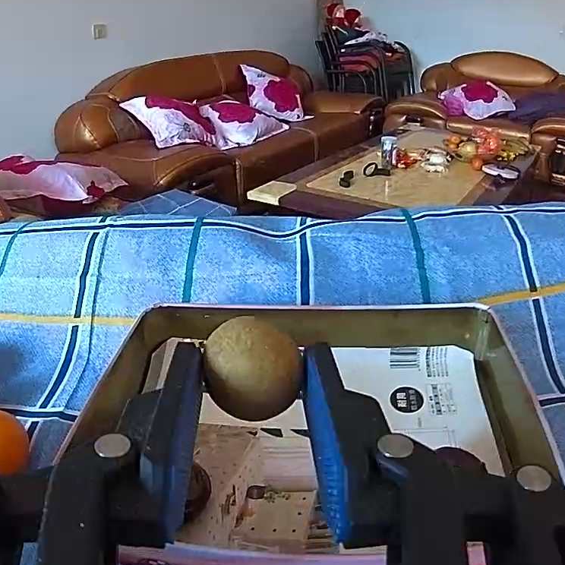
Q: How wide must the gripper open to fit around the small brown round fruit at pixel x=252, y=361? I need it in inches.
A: roughly 1.0 inches
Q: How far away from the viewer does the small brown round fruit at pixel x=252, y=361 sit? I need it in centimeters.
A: roughly 11.0 centimeters
